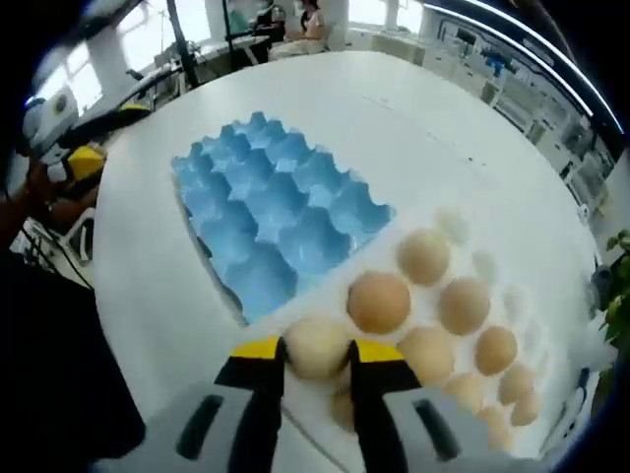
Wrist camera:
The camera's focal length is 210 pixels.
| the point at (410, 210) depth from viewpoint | 164 millimeters. |
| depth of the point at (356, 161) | 233 millimeters. |
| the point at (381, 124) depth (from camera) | 277 millimeters. |
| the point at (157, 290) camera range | 159 millimeters. |
